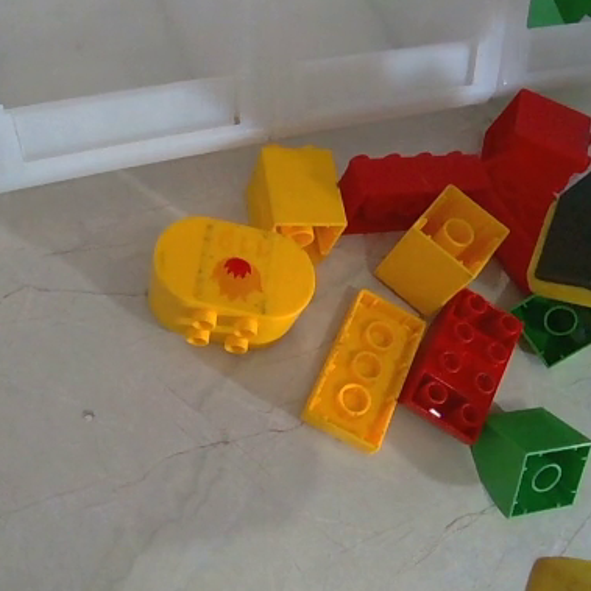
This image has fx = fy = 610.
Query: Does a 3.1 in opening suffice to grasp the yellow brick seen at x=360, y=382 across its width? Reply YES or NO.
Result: YES
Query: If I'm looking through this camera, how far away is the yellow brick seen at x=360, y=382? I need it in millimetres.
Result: 248 mm
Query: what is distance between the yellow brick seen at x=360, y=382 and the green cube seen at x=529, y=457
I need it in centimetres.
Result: 6.8 cm
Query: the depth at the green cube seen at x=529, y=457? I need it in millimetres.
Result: 230 mm
